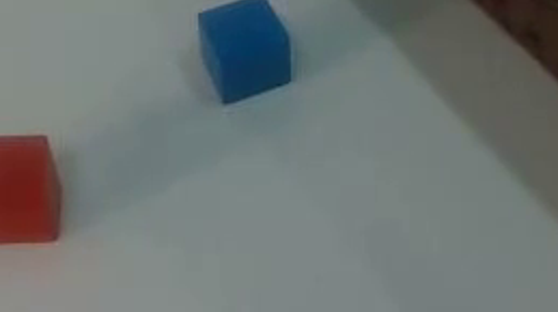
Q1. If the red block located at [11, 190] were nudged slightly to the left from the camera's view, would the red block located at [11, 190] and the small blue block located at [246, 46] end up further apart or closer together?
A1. Further apart.

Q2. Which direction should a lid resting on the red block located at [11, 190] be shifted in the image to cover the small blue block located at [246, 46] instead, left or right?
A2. Right.

